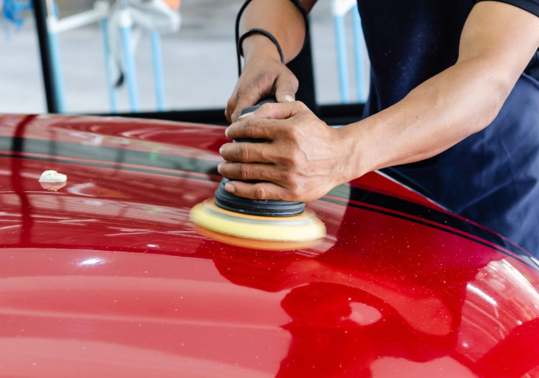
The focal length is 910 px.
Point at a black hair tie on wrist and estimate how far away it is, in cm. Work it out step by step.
Pixel: (263, 33)
Edges: (240, 36), (280, 46)
Size in the image = √((280 − 240)² + (46 − 36)²) = 41 px
True size ≈ 6.4 cm
Distance from the camera = focal length × true size ÷ size in the image = 910 × 6.4 ÷ 41 = 142.0 cm
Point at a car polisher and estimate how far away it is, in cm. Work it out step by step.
Pixel: (256, 213)
Edges: (196, 205), (324, 232)
Size in the image = √((324 − 196)² + (232 − 205)²) = 131 px
True size ≈ 14.8 cm
Distance from the camera = focal length × true size ÷ size in the image = 910 × 14.8 ÷ 131 = 102.8 cm
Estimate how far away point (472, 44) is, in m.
1.137
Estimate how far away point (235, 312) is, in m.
0.867
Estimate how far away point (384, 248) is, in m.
1.018
